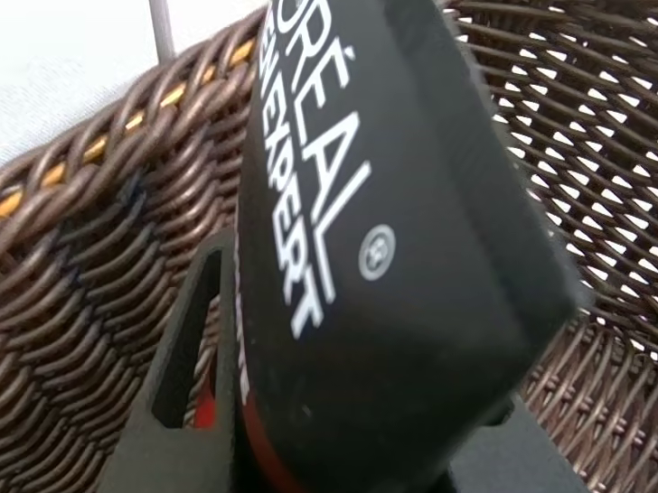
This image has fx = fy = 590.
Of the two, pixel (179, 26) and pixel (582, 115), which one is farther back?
Pixel (582, 115).

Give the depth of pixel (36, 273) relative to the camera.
105 mm.

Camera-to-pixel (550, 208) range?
208 mm.

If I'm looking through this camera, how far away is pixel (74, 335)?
117 mm.

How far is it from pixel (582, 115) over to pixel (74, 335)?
158 mm.

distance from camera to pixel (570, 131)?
192 mm.

